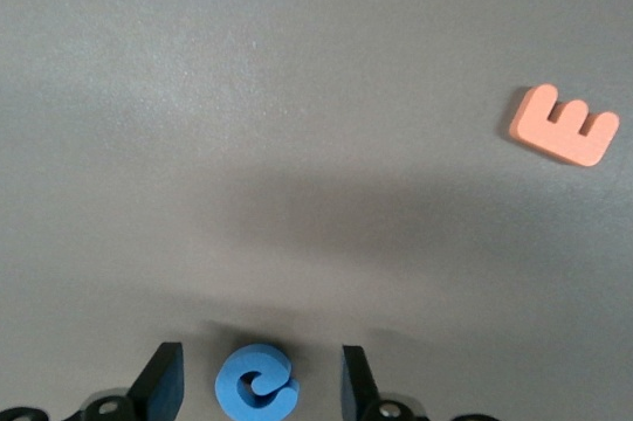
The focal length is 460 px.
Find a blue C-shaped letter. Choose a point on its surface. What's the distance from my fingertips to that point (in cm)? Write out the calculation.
Where the fingertips would meet: at (260, 379), depth ≈ 16.4 cm
Blue C-shaped letter: at (255, 387), depth ≈ 17.8 cm
Forward = object depth - fingertip depth = 17.8 - 16.4 = 1.4 cm
Right of the fingertips ≈ -0.3 cm
Down from the fingertips ≈ 0.9 cm
Straight-line distance = √(forward² + right² + down²) = √(1.4² + (-0.3)² + 0.9²) = 1.7 cm
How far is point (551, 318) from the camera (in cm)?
17.5
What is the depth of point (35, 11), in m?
0.171
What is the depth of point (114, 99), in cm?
17.4
